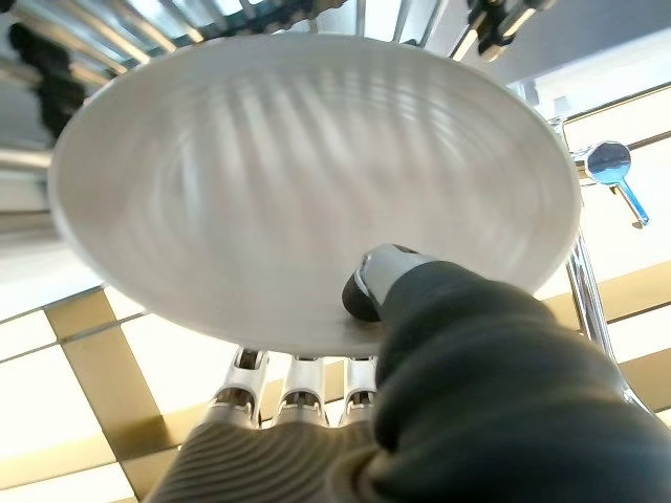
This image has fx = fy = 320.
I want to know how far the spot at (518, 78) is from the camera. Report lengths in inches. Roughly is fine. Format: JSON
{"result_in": 13}
